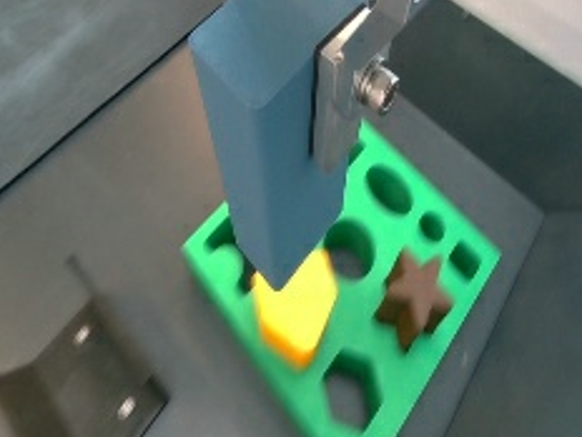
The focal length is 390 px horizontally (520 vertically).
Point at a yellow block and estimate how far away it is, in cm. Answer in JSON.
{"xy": [294, 320], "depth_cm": 31.2}
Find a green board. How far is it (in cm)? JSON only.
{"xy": [377, 217], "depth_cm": 41.0}
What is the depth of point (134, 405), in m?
0.370
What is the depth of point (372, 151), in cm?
44.4
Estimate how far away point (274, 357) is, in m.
0.348
